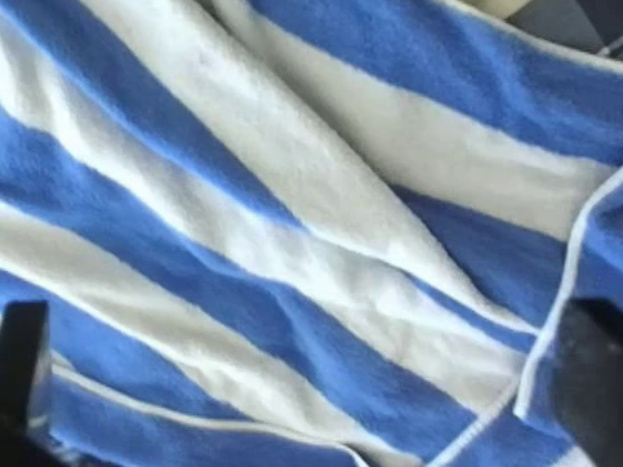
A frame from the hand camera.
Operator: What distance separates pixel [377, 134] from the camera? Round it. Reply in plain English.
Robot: Roughly 69 cm from the viewpoint.
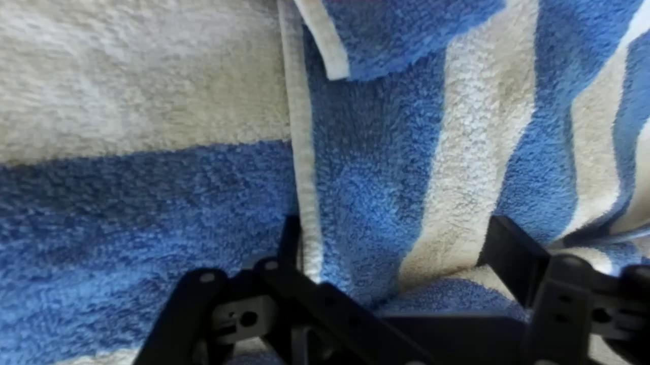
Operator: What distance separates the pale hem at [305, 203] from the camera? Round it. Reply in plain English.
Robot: Roughly 14 cm from the viewpoint.
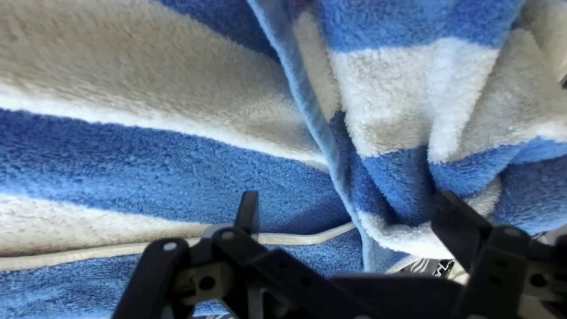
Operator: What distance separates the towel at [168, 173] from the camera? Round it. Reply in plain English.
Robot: Roughly 17 cm from the viewpoint.
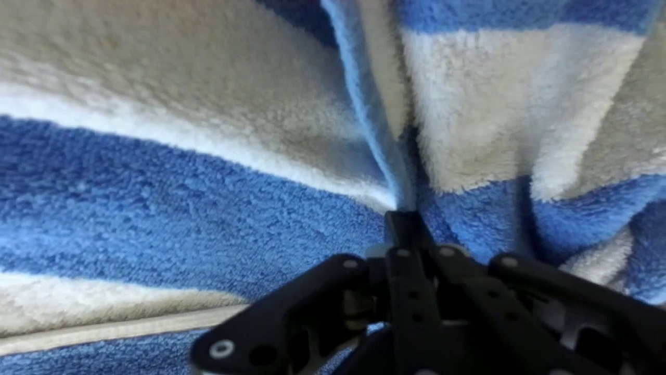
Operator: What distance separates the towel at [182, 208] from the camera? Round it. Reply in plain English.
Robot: Roughly 13 cm from the viewpoint.
